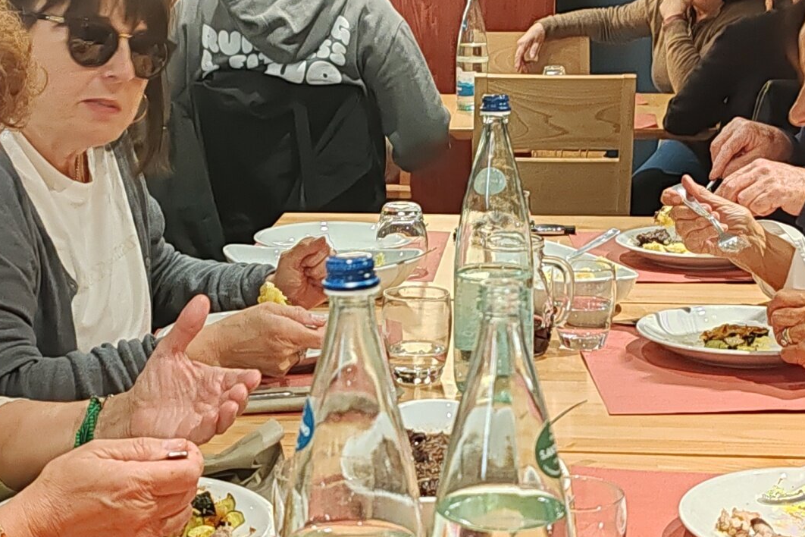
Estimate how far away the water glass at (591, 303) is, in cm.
206.2
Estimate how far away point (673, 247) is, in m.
2.532
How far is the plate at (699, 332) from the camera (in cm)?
200.3
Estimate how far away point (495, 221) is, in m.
1.798
